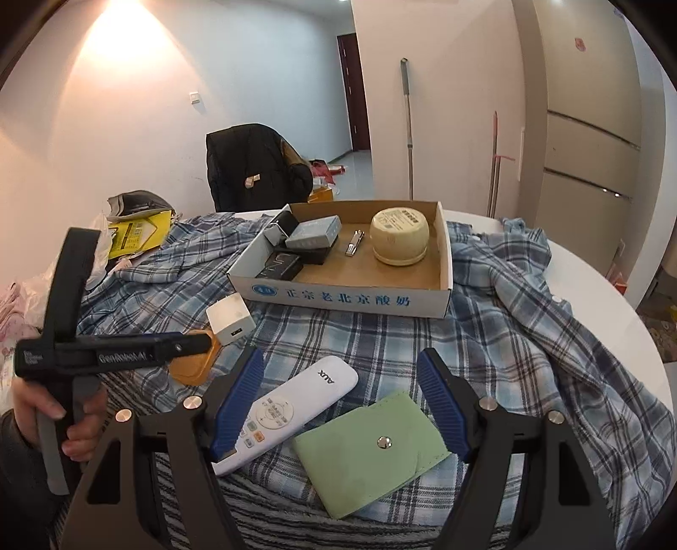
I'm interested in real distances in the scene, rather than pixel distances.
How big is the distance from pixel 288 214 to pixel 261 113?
249.6 centimetres

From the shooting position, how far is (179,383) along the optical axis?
21.2cm

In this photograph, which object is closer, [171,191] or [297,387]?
[297,387]

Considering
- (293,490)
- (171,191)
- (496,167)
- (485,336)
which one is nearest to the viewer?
(293,490)

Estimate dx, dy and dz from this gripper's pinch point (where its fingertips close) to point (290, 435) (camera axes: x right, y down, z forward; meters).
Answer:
(-0.036, 0.077, 0.037)

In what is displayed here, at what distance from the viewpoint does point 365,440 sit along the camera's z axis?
159 mm

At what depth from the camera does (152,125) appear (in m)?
1.21

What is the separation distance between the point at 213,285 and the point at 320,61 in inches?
155.58

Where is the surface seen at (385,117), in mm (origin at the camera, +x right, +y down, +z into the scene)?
(289, -990, 1317)

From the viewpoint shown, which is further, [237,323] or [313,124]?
[313,124]

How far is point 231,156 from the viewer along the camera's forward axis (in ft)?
4.27

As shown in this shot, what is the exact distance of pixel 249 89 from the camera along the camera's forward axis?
1876 mm

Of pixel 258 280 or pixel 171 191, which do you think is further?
pixel 171 191

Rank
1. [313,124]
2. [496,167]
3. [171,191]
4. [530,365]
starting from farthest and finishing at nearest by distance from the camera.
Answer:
[313,124]
[171,191]
[496,167]
[530,365]

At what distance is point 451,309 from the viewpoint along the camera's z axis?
0.25m

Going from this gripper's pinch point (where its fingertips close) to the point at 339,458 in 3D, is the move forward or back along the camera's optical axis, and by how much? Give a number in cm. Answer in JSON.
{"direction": "forward", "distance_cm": 1.9}

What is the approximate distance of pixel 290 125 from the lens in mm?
2577

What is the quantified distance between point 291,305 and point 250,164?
4.456ft

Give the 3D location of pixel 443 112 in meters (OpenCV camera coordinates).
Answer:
(0.601, -0.965, 1.151)

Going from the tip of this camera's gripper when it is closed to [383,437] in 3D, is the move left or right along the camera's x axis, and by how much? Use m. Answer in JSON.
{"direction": "right", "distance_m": 0.032}

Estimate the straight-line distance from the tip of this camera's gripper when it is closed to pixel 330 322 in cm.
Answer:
13.2

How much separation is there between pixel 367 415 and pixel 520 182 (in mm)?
1599

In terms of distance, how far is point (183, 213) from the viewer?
1.70 metres

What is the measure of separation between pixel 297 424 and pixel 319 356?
0.07 m

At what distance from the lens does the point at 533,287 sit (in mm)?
226

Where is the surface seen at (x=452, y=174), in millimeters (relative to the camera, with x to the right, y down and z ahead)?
(690, -652, 1355)

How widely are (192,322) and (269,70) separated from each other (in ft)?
9.60
